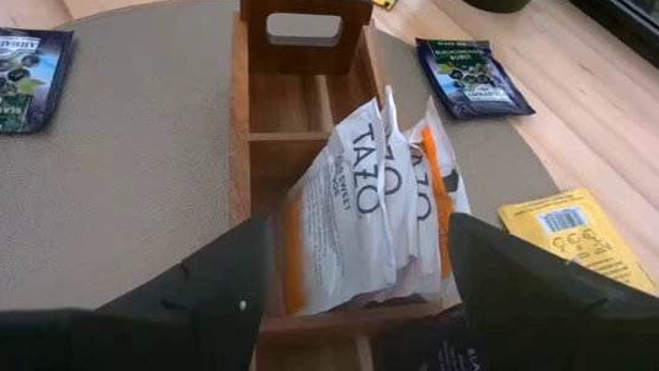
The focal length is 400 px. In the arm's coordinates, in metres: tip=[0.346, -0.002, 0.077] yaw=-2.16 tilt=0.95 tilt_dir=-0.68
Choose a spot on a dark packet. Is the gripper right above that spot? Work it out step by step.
Dark packet: pixel (0, 64)
Where the gripper would land: (354, 252)
Error right in the picture ~ -0.185 m
Error up in the picture ~ 0.123 m
Picture right, in the arm's axes = (cos(yaw), sin(yaw)) = (cos(-2.16), sin(-2.16)) = (-0.556, -0.831)
Picture up, in the arm's axes = (-sin(yaw), cos(yaw)) = (0.831, -0.556)
Move = error right * picture right + error up * picture up = -0.185 * (-0.556, -0.831) + 0.123 * (0.831, -0.556) = (0.205, 0.085) m
New position = tip + move = (0.346, -0.002) + (0.205, 0.085) = (0.551, 0.083) m
Distance to move = sqrt(0.205**2 + 0.085**2) = 0.222 m
Lined up (within 0.02 m)? 0.222 >= 0.02, so no
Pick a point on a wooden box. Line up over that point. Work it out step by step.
Wooden box: pixel (303, 78)
Where the gripper would land: (354, 252)
Error right in the picture ~ -0.015 m
Error up in the picture ~ 0.136 m
Picture right, in the arm's axes = (cos(yaw), sin(yaw)) = (cos(-2.16), sin(-2.16)) = (-0.556, -0.831)
Picture up, in the arm's axes = (-sin(yaw), cos(yaw)) = (0.831, -0.556)
Move = error right * picture right + error up * picture up = -0.015 * (-0.556, -0.831) + 0.136 * (0.831, -0.556) = (0.121, -0.063) m
New position = tip + move = (0.346, -0.002) + (0.121, -0.063) = (0.467, -0.065) m
Distance to move = sqrt(0.121**2 + (-0.063)**2) = 0.136 m
Already lined up (within 0.02 m)? 0.136 >= 0.02, so no
